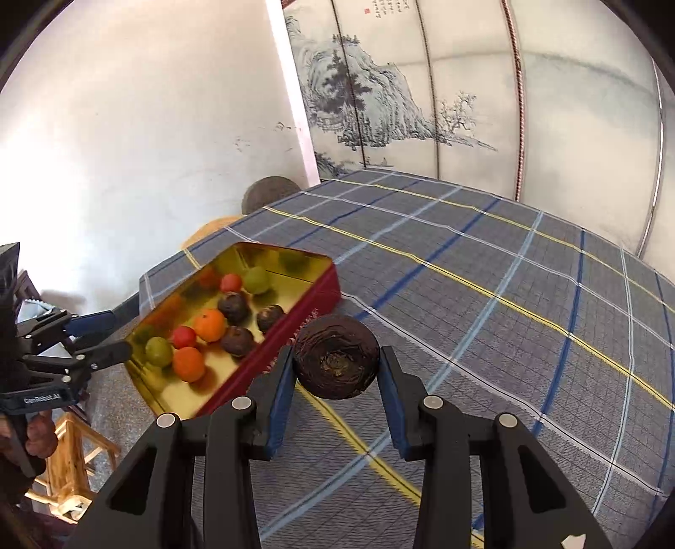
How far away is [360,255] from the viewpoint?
0.367m

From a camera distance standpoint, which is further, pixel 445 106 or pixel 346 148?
pixel 346 148

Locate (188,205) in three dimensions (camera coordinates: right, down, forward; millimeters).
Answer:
(-953, -526, 1422)

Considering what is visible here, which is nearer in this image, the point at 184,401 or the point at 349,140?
the point at 184,401

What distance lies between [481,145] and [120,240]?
1974 mm

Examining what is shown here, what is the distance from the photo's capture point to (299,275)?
1.100 ft

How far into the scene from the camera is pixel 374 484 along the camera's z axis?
0.143 m

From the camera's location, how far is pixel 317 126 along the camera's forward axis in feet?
4.936

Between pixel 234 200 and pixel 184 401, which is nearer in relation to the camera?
pixel 184 401

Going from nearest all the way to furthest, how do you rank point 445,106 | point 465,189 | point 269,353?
1. point 269,353
2. point 465,189
3. point 445,106

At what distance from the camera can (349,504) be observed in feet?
0.435

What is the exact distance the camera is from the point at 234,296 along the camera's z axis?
299 millimetres

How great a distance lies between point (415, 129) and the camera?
103.2 centimetres

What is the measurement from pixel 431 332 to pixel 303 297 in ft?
0.426

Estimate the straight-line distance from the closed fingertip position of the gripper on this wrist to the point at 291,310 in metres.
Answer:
0.108

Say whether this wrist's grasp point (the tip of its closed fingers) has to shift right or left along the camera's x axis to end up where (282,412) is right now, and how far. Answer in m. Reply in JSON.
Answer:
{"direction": "left", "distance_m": 0.019}

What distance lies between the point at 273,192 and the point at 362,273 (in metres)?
1.534

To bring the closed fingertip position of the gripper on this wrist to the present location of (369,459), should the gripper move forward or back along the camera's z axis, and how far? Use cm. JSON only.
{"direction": "forward", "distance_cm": 3.0}

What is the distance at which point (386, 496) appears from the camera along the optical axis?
0.440 ft

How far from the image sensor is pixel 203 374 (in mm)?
243

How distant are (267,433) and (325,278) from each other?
0.205m

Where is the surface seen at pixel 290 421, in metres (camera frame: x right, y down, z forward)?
(-0.038, 0.110, 0.190)

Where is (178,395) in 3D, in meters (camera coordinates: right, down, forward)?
(-0.170, 0.116, 0.225)

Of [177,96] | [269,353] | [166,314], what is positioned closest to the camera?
[269,353]

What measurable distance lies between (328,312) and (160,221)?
1.596m

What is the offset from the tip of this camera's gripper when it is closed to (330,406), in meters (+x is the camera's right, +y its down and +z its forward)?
(-0.006, 0.061, 0.068)

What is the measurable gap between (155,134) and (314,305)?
1625 mm
